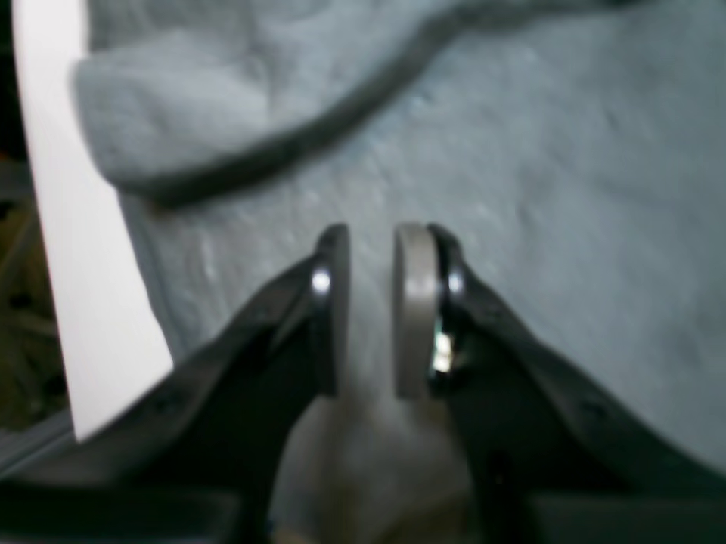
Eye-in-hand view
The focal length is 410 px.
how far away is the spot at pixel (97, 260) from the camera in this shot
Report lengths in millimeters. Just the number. 218
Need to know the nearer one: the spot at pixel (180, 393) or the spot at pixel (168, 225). spot at pixel (180, 393)
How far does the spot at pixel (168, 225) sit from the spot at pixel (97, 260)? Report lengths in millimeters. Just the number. 60
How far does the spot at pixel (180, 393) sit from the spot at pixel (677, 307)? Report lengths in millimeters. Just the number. 158
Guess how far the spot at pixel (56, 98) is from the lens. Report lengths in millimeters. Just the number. 205
